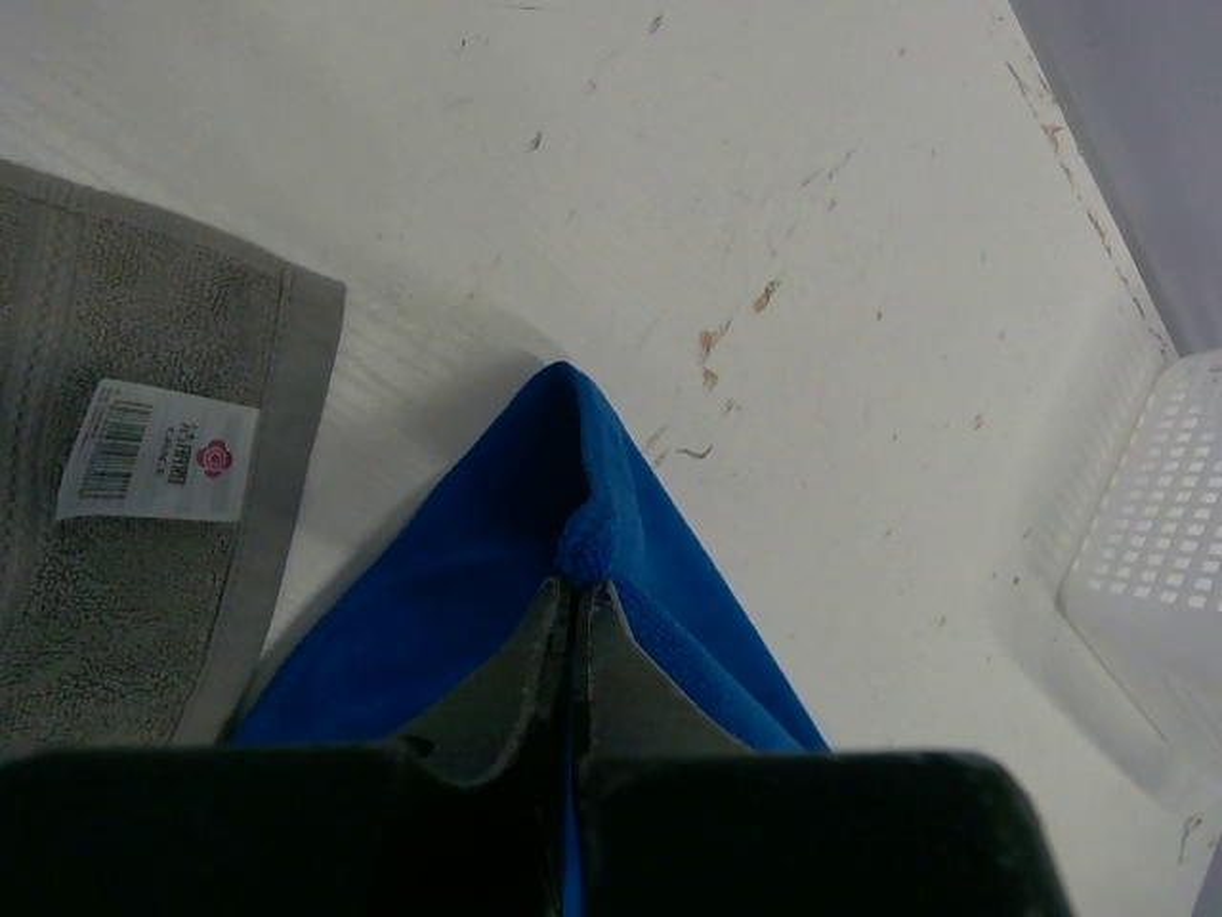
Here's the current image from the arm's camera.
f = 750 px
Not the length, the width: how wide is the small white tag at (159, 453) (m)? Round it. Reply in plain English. The estimated width of the small white tag at (159, 453) is 0.03 m.
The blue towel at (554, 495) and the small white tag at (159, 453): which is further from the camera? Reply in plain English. From the camera's viewpoint, the farther of the blue towel at (554, 495) and the small white tag at (159, 453) is the blue towel.
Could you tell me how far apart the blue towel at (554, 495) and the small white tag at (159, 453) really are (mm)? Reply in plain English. distance from the blue towel at (554, 495) to the small white tag at (159, 453) is roughly 104 mm
